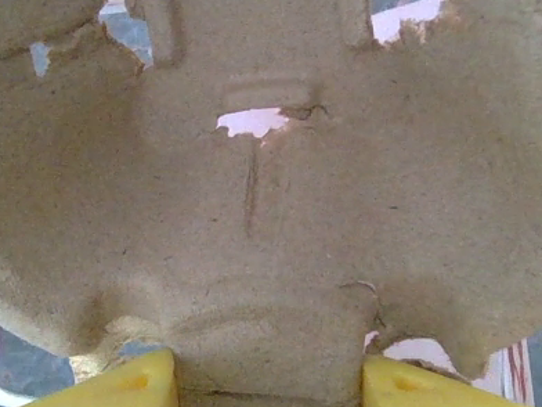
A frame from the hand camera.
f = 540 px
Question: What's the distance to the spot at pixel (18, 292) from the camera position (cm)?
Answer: 8.7

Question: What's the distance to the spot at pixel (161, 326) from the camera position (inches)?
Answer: 3.6

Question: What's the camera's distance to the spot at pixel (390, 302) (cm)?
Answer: 8.9

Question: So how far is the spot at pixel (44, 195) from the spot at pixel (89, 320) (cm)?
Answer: 2.2

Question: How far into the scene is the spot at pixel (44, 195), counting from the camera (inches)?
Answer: 3.5

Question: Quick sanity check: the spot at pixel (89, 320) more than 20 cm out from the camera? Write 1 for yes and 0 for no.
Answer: 0

